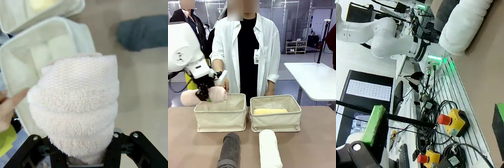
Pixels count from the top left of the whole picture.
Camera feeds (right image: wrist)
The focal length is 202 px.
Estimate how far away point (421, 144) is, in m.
0.998
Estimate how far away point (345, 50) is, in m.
4.202
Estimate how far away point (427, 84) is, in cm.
120.8
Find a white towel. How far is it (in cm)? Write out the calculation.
Position in the image: (468, 14)
Opposite edges: (453, 9), (481, 24)
Size in the image = √((481 - 453)² + (24 - 9)²) = 32 px
Real size ≈ 8.6 cm
Depth = focal length · real size / size in the image = 202 · 8.6 / 32 = 54.3 cm
